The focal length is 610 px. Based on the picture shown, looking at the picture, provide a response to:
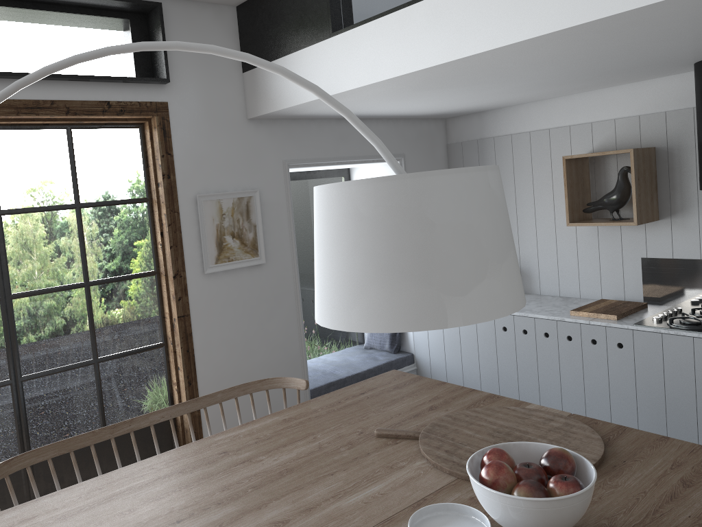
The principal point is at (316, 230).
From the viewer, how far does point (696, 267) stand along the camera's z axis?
142 inches

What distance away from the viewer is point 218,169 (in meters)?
3.68

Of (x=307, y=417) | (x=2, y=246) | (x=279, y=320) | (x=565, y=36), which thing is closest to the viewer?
(x=565, y=36)

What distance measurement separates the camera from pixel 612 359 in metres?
3.50

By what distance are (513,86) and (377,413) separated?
6.76 feet

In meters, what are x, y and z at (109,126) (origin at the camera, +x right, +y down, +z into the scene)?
(-1.17, -0.59, 3.41)

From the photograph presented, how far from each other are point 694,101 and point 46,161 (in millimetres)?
3673

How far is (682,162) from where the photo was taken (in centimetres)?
361

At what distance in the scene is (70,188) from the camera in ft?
10.8

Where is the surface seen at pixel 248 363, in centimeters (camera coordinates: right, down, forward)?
(-42, 83, 381)

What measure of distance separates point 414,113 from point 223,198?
159 cm

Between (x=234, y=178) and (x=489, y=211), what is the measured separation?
2.74 m

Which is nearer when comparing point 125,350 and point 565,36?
point 565,36

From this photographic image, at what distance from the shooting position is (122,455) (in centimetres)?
346

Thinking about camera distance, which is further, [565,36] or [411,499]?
[565,36]

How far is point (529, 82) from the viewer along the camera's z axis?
336 cm

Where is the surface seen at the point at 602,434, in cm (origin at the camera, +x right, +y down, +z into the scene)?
(98, 69, 207)

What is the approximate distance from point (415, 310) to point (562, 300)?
11.3 ft

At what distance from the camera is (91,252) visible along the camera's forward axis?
3.36 metres

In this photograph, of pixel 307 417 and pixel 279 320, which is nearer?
pixel 307 417

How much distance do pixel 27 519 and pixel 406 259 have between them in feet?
5.03

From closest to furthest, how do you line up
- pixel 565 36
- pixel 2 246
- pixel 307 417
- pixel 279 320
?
pixel 565 36 < pixel 307 417 < pixel 2 246 < pixel 279 320

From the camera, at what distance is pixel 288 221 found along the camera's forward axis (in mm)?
4000
